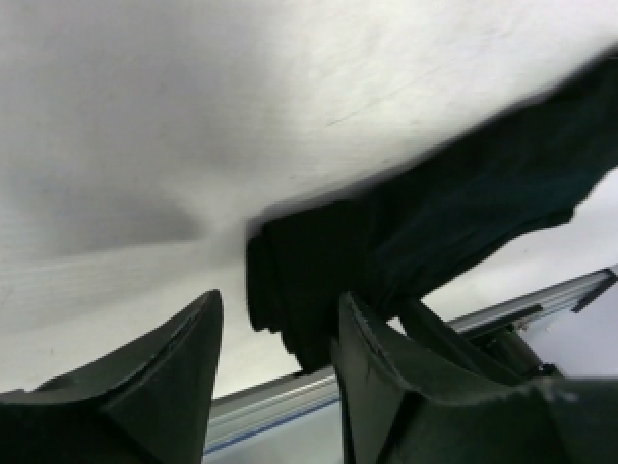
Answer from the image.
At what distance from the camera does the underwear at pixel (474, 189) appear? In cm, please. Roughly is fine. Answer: 20
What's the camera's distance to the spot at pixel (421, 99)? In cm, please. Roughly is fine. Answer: 17
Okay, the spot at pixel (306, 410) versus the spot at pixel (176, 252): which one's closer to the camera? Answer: spot at pixel (176, 252)
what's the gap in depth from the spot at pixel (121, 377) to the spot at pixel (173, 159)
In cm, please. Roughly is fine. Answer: 6
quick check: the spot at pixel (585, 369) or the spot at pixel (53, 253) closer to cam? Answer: spot at pixel (53, 253)
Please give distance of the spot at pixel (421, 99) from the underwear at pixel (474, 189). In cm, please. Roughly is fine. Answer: 5
